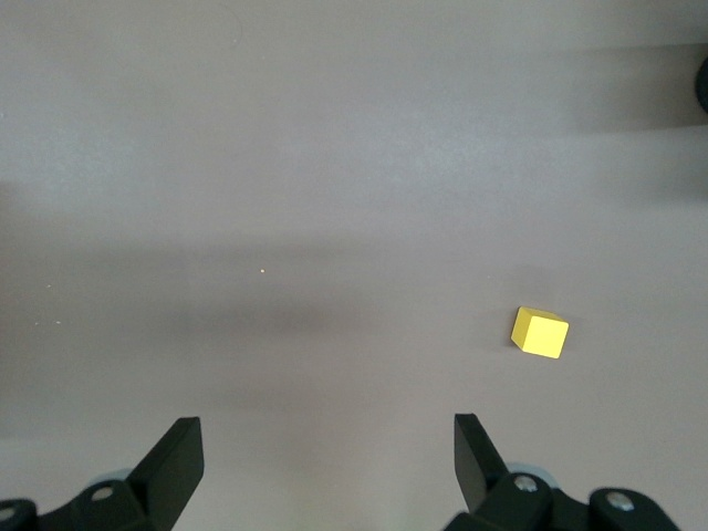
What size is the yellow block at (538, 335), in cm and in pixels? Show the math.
Physical size ~ 5.5 cm
Opposite edges: (533, 353), (545, 312)
Apparent size = sqrt((545 - 533)**2 + (353 - 312)**2) = 43 px
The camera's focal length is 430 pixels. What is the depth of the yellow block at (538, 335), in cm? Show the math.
Depth = focal length * physical size / apparent size = 430 * 5.5 / 43 = 55.0 cm
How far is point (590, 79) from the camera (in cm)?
53.7
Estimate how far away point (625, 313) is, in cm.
58.7
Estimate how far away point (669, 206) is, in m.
0.56
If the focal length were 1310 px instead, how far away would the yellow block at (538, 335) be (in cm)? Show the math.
Depth = focal length * physical size / apparent size = 1310 * 5.5 / 43 = 167.6 cm
